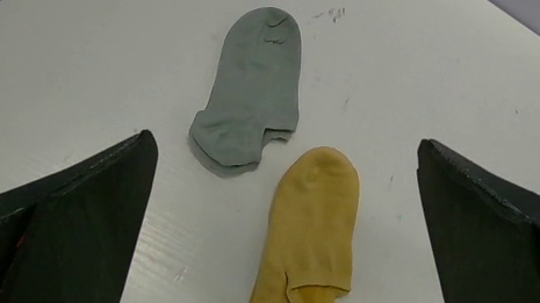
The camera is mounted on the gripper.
1. the grey sock at <252, 105>, width
Give it in centimetres. No need to be exact. Spell it out.
Eight centimetres
2. Let me know the depth of the mustard sock at <307, 259>. Give it in centimetres. No need to be exact. Spell it out.
Thirty-six centimetres
3. Please report the distance between the lens and the grey sock at <252, 105>. Give it in centimetres. No need to be exact. Spell it out.
Forty centimetres
